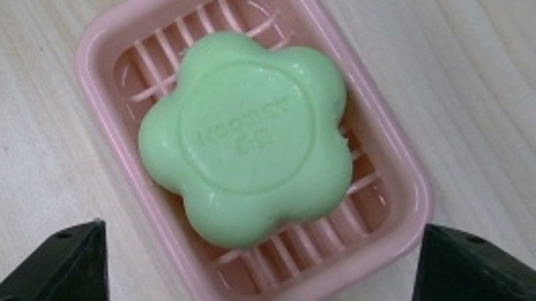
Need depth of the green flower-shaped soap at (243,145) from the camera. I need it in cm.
12.4 cm

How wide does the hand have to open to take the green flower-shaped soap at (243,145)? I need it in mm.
61 mm

